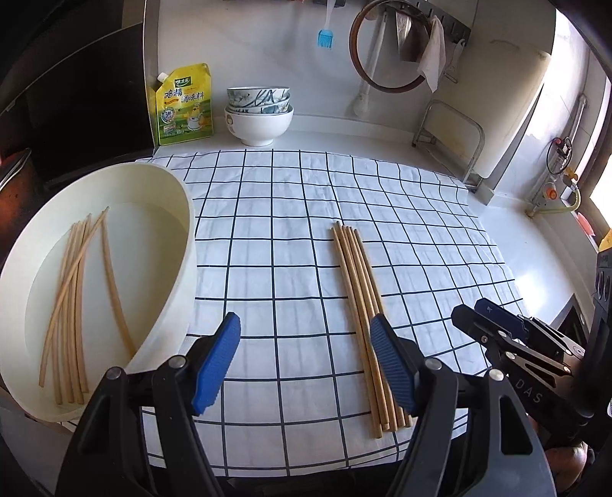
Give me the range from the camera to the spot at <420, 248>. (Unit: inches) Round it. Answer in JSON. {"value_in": 12}
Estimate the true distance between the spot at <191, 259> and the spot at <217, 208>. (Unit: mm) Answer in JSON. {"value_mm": 163}
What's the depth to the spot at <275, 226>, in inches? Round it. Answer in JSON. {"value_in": 11}
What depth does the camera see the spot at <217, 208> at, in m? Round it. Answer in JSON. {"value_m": 0.29}
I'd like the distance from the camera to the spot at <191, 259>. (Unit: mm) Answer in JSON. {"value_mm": 150}
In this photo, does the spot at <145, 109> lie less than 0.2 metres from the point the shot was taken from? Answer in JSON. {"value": false}
